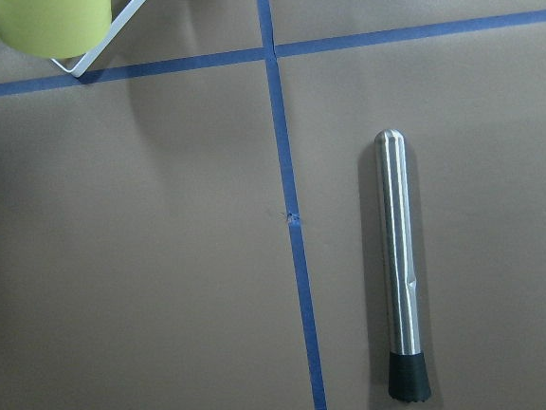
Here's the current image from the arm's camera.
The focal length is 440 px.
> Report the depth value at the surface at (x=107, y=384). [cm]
34.9 cm, roughly.
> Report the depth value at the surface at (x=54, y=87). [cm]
34.6 cm, roughly.
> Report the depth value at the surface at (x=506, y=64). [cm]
36.4 cm, roughly.
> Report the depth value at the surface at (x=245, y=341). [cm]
35.5 cm, roughly.
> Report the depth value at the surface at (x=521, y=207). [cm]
36.5 cm, roughly.
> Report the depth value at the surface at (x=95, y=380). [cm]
34.9 cm, roughly.
